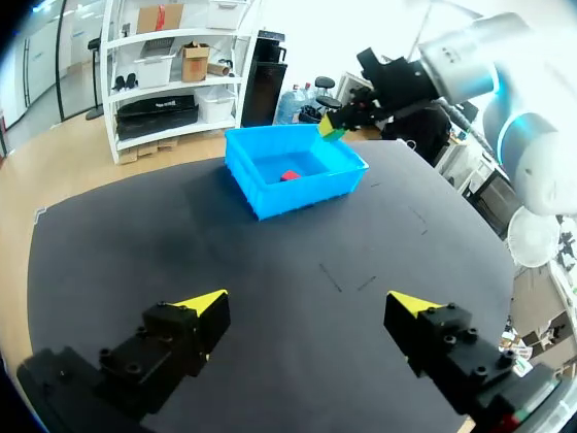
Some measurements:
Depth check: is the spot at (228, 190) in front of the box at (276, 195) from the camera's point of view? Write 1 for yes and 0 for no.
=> 0
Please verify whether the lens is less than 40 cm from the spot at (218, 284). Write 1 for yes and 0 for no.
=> 1
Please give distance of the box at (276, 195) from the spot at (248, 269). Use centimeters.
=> 10.9
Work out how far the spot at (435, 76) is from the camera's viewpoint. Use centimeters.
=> 17.3
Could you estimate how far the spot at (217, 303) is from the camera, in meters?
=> 0.098
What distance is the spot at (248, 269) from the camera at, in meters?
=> 0.276
